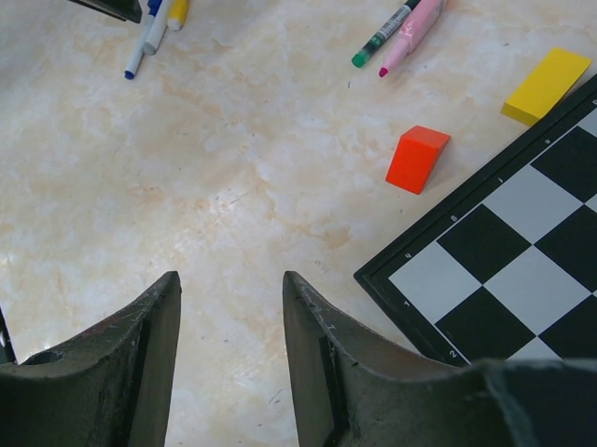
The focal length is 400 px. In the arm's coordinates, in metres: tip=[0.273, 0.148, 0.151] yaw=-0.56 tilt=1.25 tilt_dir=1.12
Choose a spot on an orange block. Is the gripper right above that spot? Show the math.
Orange block: at (422, 142)
Where the gripper would land: (298, 326)
Error right in the picture ≈ 0.092 m
Error up in the picture ≈ 0.111 m
Picture right, in the arm's axes = (cos(yaw), sin(yaw)) = (cos(-0.56), sin(-0.56)) = (0.847, -0.531)
Picture up, in the arm's axes = (-sin(yaw), cos(yaw)) = (0.531, 0.847)
Move = error right * picture right + error up * picture up = 0.092 * (0.847, -0.531) + 0.111 * (0.531, 0.847) = (0.137, 0.045) m
Goal = tip + move = (0.273, 0.148) + (0.137, 0.045) = (0.410, 0.193) m
Distance to move = sqrt(0.137^2 + 0.045^2) = 0.144 m
Lined up (within 0.02 m)? 0.144 >= 0.02, so no
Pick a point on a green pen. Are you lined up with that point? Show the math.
Green pen: at (397, 19)
Where the gripper would land: (298, 326)
Error right in the picture ≈ 0.092 m
Error up in the picture ≈ 0.229 m
Picture right, in the arm's axes = (cos(yaw), sin(yaw)) = (cos(-0.56), sin(-0.56)) = (0.847, -0.531)
Picture up, in the arm's axes = (-sin(yaw), cos(yaw)) = (0.531, 0.847)
Move = error right * picture right + error up * picture up = 0.092 * (0.847, -0.531) + 0.229 * (0.531, 0.847) = (0.200, 0.145) m
Goal = tip + move = (0.273, 0.148) + (0.200, 0.145) = (0.473, 0.293) m
Distance to move = sqrt(0.200^2 + 0.145^2) = 0.247 m
Lined up (within 0.02 m)? 0.247 >= 0.02, so no
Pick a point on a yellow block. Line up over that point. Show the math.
Yellow block: at (543, 88)
Where the gripper would land: (298, 326)
Error right in the picture ≈ 0.170 m
Error up in the picture ≈ 0.141 m
Picture right, in the arm's axes = (cos(yaw), sin(yaw)) = (cos(-0.56), sin(-0.56)) = (0.847, -0.531)
Picture up, in the arm's axes = (-sin(yaw), cos(yaw)) = (0.531, 0.847)
Move = error right * picture right + error up * picture up = 0.170 * (0.847, -0.531) + 0.141 * (0.531, 0.847) = (0.219, 0.029) m
Goal = tip + move = (0.273, 0.148) + (0.219, 0.029) = (0.492, 0.177) m
Distance to move = sqrt(0.219^2 + 0.029^2) = 0.221 m
Lined up before the move (within 0.02 m)? 0.221 >= 0.02, so no
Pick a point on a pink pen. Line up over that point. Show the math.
Pink pen: at (397, 55)
Where the gripper would land: (298, 326)
Error right in the picture ≈ 0.087 m
Error up in the picture ≈ 0.190 m
Picture right, in the arm's axes = (cos(yaw), sin(yaw)) = (cos(-0.56), sin(-0.56)) = (0.847, -0.531)
Picture up, in the arm's axes = (-sin(yaw), cos(yaw)) = (0.531, 0.847)
Move = error right * picture right + error up * picture up = 0.087 * (0.847, -0.531) + 0.190 * (0.531, 0.847) = (0.175, 0.115) m
Goal = tip + move = (0.273, 0.148) + (0.175, 0.115) = (0.448, 0.263) m
Distance to move = sqrt(0.175^2 + 0.115^2) = 0.209 m
Lined up before the move (within 0.02 m)? 0.209 >= 0.02, so no
